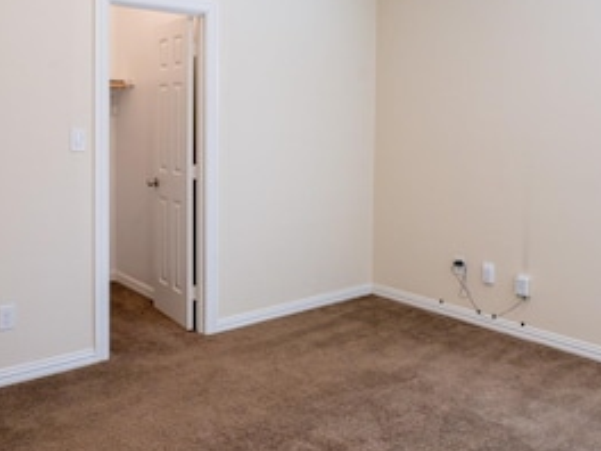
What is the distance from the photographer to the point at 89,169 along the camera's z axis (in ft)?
10.8

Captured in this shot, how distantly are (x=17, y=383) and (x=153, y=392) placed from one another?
2.37 feet

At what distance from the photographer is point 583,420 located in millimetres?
3032

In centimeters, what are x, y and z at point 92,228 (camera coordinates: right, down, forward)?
(-116, 0, 335)

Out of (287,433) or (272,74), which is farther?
(272,74)

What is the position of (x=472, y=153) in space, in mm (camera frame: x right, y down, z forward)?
(1132, -504, 4109)

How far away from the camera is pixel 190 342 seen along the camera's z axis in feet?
12.6

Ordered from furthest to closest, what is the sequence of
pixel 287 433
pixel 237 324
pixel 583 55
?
pixel 237 324 > pixel 583 55 > pixel 287 433

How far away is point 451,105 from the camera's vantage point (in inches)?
164

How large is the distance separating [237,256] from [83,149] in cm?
128

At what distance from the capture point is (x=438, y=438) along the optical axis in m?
2.83

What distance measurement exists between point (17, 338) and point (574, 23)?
3538 mm

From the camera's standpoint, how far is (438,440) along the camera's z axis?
2808 mm

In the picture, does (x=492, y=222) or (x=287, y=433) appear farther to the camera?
(x=492, y=222)

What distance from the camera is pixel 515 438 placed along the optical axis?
2849 millimetres

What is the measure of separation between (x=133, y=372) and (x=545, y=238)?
2.52 metres

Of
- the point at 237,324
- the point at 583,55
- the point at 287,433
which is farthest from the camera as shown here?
the point at 237,324

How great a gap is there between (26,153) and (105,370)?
48.7 inches

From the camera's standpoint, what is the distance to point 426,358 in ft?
12.1

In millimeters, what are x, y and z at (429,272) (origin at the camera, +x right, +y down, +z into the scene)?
(897, 294, 4508)

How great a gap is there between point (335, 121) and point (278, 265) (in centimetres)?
113

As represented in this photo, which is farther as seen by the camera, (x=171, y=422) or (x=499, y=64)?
(x=499, y=64)

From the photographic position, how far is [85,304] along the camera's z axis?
341cm
